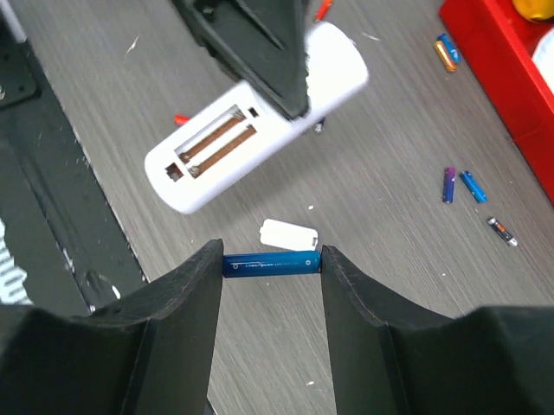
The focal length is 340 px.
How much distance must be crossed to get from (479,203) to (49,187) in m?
0.485

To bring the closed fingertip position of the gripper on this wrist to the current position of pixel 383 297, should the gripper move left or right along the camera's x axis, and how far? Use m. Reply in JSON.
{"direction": "right", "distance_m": 0.029}

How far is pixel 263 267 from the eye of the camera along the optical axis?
0.472ft

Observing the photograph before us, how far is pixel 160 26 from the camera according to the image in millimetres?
396

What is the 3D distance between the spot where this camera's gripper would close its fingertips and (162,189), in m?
0.082

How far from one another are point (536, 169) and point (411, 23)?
0.243 metres

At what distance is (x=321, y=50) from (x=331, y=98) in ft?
0.089

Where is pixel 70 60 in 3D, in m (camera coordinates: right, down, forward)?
(-0.233, -0.165, 0.377)

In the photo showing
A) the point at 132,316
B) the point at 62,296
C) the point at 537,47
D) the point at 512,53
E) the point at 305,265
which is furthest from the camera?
the point at 537,47

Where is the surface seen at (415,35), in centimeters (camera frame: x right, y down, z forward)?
(18.0, -22.5, 43.8)

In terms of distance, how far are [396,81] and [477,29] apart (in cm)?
10.7

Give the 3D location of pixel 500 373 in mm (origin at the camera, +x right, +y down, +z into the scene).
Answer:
(23, 17, 35)

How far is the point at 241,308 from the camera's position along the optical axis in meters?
0.354

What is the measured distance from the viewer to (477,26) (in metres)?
0.398

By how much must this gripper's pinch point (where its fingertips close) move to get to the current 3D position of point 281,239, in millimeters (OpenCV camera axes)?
(6, 17, 218)

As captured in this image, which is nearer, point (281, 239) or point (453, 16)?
point (281, 239)

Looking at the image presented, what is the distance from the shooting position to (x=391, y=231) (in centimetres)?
38.8

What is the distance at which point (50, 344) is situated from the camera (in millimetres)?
40

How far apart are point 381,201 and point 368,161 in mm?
49

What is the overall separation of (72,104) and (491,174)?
49.8 centimetres

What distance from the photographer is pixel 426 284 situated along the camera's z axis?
382 mm

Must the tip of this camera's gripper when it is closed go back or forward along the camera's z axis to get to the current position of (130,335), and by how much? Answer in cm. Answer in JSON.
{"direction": "back", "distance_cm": 9.6}

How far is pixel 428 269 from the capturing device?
386mm

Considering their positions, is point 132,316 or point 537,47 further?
point 537,47

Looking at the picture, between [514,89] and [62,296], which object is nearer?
[62,296]

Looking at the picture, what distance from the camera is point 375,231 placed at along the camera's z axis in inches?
15.18

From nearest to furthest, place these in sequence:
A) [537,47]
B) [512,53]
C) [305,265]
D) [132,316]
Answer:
[132,316], [305,265], [512,53], [537,47]
